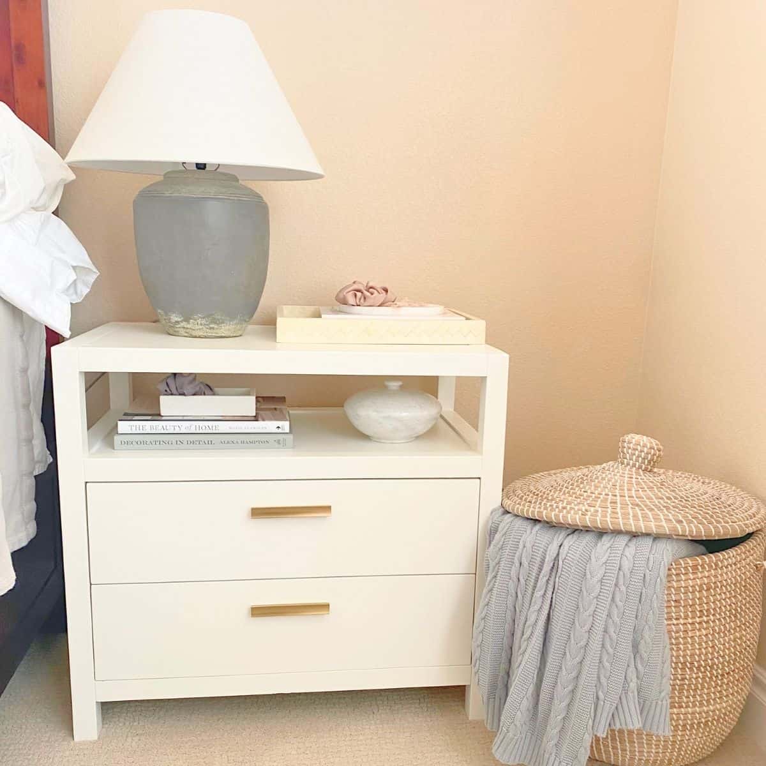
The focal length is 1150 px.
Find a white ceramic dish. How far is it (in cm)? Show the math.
Location: (392, 310)
Edge pixels: (336, 309), (443, 310)
Apparent span = √((443 − 336)² + (310 − 309)²) = 107 px
True span ≈ 18.0 cm
Distance from the camera = focal length × true span / apparent span = 1150 × 18.0 / 107 = 193.5 cm
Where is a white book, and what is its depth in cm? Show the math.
Location: (202, 441)
Edge pixels: (114, 441), (292, 441)
Apparent span = 292 − 114 = 178 px
True span ≈ 27.8 cm
Distance from the camera = focal length × true span / apparent span = 1150 × 27.8 / 178 = 179.6 cm
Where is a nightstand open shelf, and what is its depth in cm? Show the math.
Location: (248, 556)
Edge pixels: (64, 547), (496, 504)
Apparent span = √((496 − 64)² + (547 − 504)²) = 434 px
True span ≈ 68.2 cm
Distance from the camera = focal length × true span / apparent span = 1150 × 68.2 / 434 = 180.7 cm
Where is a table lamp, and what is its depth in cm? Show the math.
Location: (202, 161)
Edge pixels: (183, 10), (213, 336)
Apparent span = √((213 − 183)² + (336 − 10)²) = 327 px
True span ≈ 50.7 cm
Distance from the camera = focal length × true span / apparent span = 1150 × 50.7 / 327 = 178.3 cm
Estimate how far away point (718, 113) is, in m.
2.011
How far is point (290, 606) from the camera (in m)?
1.822
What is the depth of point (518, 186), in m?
2.191
